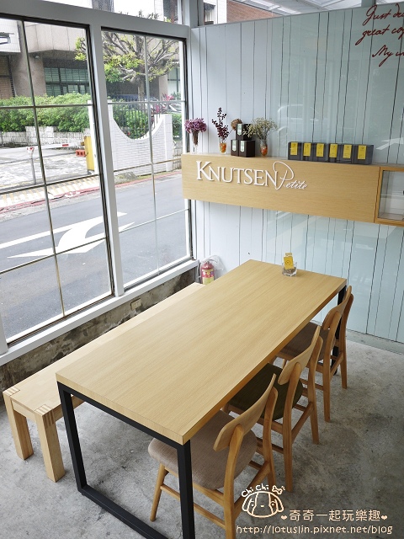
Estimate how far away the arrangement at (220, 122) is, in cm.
362.2
